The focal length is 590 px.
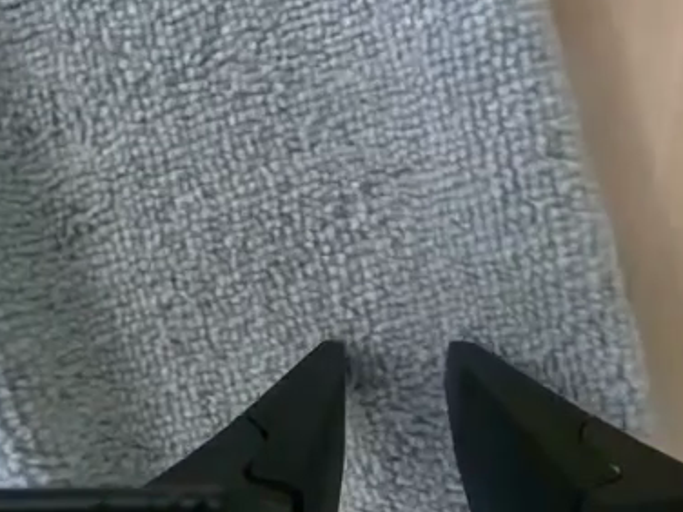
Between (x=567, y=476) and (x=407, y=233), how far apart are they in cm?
5.4

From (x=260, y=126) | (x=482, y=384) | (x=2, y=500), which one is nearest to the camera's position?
(x=2, y=500)

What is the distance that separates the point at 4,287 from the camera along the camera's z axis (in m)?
0.106

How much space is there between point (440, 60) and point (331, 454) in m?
0.067

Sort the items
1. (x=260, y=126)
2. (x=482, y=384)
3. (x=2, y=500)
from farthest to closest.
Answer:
(x=260, y=126) → (x=482, y=384) → (x=2, y=500)

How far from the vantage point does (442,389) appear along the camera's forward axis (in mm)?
109

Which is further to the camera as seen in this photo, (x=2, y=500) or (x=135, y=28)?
(x=135, y=28)

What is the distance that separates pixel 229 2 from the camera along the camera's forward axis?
0.336 feet

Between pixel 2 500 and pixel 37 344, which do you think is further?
pixel 37 344

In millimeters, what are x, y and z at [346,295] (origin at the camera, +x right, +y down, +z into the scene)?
(1, 7, 109)

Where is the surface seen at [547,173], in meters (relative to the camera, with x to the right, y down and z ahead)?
(0.036, -0.014, 0.102)

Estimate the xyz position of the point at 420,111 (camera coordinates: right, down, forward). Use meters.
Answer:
(0.014, -0.025, 0.103)

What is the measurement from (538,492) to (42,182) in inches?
3.78

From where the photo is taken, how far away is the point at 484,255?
0.105 meters

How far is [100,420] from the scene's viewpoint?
0.111 meters

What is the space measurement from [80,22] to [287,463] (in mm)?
85

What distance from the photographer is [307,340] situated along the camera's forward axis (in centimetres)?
11.0

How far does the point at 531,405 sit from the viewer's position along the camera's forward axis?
0.077 metres

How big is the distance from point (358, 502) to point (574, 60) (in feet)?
0.318

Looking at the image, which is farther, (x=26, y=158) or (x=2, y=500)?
(x=26, y=158)

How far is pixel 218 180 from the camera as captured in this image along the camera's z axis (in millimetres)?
107

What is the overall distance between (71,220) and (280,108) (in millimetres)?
44

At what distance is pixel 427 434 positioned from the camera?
111 mm
